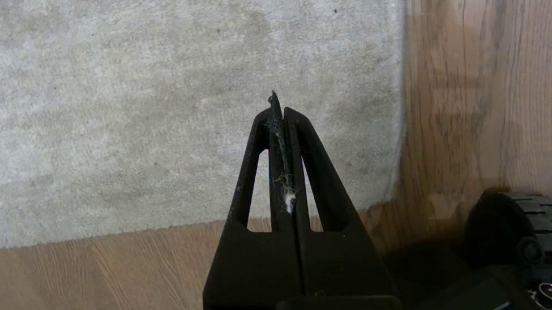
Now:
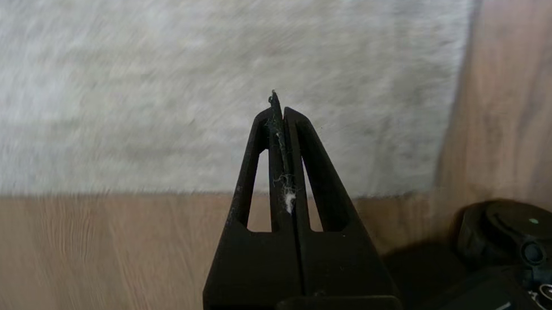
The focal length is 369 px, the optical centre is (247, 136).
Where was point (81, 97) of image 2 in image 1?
[50, 154]
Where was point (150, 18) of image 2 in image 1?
[99, 76]
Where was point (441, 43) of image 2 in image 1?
[377, 61]
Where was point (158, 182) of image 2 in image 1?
[135, 222]
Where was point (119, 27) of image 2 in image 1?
[72, 88]
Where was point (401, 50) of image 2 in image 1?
[338, 73]
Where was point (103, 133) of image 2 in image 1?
[76, 184]
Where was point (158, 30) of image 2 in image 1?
[108, 86]
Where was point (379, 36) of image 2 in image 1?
[315, 62]
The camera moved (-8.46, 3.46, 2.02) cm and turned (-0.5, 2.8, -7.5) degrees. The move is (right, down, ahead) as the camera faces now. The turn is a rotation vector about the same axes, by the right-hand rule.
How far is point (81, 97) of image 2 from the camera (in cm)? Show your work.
Same point in image 1: (50, 154)
Lens distortion: small
With the camera's turn undone = (50, 154) rotated by (0.5, -2.8, 7.5) degrees = (26, 123)
Disparity in x = 26 − 81 = -55 px
Pixels from centre = 26 − 247 = -221 px
Depth = (focal length × move right − pixels from centre × move ahead) ÷ disparity = (369 × (-8.46) − (-221) × 2.02) ÷ (-55) = (-3121.74 − (-446.42)) ÷ (-55) = -2675.32 ÷ (-55) = 48.6 cm
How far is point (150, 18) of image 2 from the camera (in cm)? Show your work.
Same point in image 1: (99, 76)
Lens distortion: small
With the camera's turn undone = (99, 76) rotated by (0.5, -2.8, 7.5) degrees = (87, 51)
Disparity in x = 87 − 150 = -63 px
Pixels from centre = 87 − 247 = -160 px
Depth = (focal length × move right − pixels from centre × move ahead) ÷ disparity = (369 × (-8.46) − (-160) × 2.02) ÷ (-63) = (-3121.74 − (-323.2)) ÷ (-63) = -2798.54 ÷ (-63) = 44.4 cm
